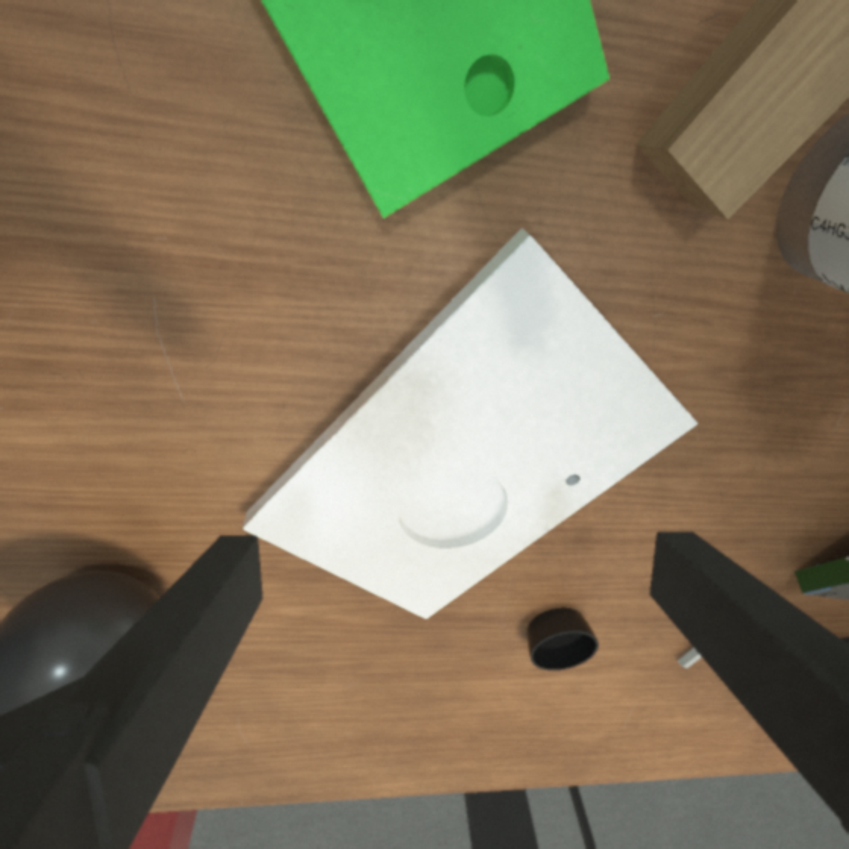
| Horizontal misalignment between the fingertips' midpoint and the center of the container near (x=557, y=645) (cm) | 18.3 |
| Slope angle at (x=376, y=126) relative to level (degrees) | 0 |
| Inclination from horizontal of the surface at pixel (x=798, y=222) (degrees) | 90 |
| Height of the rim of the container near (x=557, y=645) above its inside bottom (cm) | 1.2 |
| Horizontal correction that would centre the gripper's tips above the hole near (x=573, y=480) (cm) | 7.6 |
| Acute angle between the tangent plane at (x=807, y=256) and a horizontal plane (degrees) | 89 |
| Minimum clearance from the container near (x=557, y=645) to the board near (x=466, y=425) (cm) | 5.9 |
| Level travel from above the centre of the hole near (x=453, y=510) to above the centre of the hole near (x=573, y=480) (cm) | 5.3 |
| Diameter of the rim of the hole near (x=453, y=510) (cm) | 4.9 |
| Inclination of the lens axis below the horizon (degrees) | 55 |
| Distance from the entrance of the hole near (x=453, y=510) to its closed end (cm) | 0.6 |
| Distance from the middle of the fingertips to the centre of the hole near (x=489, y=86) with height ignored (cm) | 9.7 |
